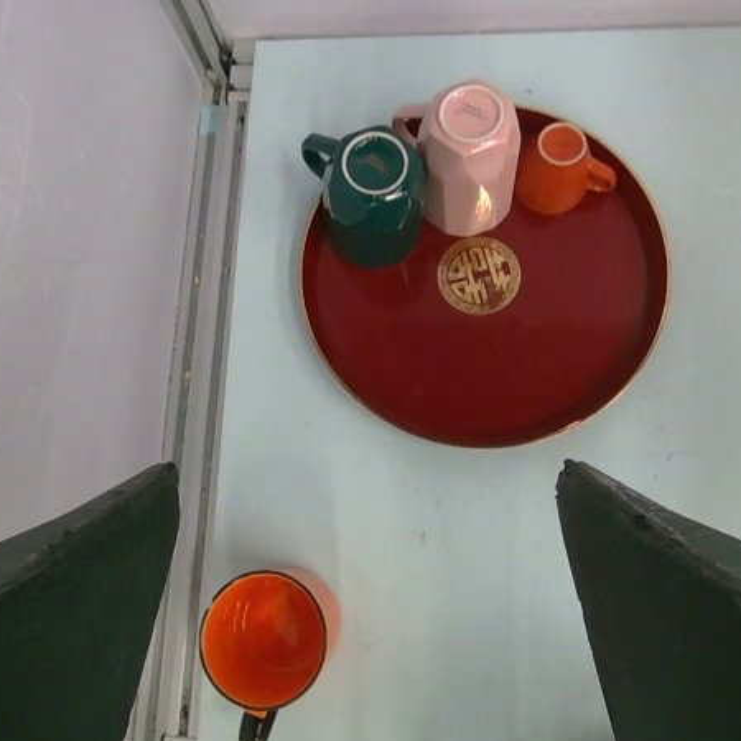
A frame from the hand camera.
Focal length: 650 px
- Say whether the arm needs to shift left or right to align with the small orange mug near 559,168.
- Right
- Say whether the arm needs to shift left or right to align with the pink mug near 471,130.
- Right
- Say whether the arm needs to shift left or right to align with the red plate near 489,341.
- Right
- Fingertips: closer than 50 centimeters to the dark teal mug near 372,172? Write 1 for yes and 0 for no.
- 1
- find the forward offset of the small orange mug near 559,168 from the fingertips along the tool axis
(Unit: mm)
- 384 millimeters
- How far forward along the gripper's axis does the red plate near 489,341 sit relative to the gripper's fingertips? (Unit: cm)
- 29.9 centimeters
